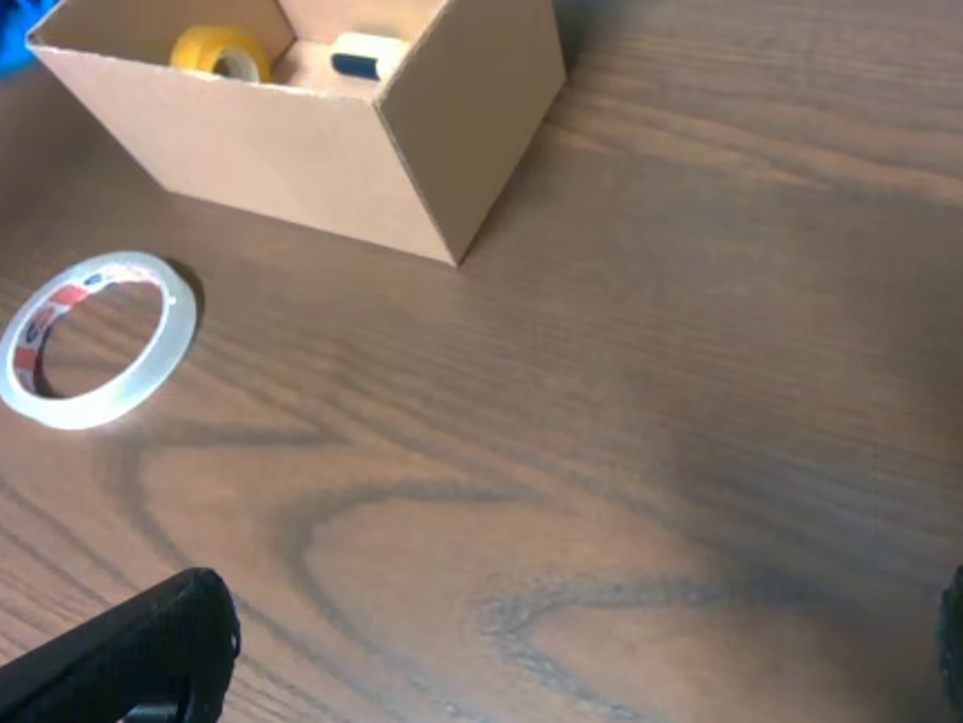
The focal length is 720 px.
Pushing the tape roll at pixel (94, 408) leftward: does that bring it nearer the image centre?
No
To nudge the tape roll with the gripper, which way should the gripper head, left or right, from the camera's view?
Left
